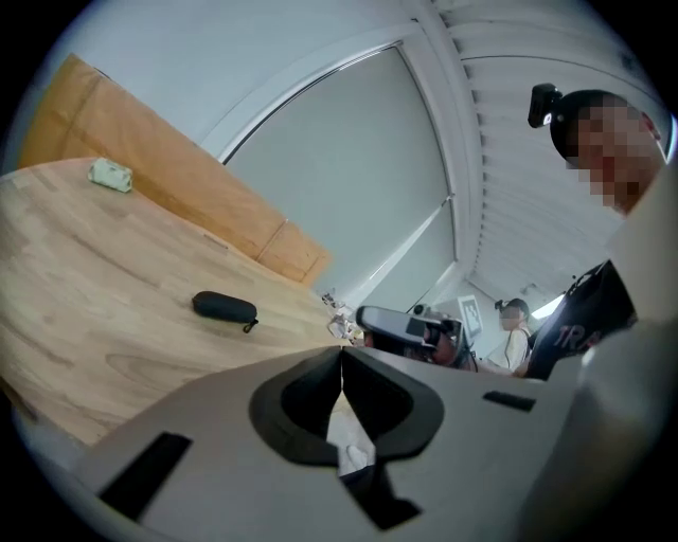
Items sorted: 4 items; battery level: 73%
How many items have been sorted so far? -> 4 items
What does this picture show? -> A fisheye view over a gripper shows a wooden table with a dark elongated case and a small pale green item on it, with people wearing head-mounted devices to the right.
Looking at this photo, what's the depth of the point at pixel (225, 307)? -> roughly 316 mm
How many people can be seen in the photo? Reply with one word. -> Two
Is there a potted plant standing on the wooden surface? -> No, there isn't.
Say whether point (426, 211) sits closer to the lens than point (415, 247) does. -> yep
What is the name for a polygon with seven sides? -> A heptagon
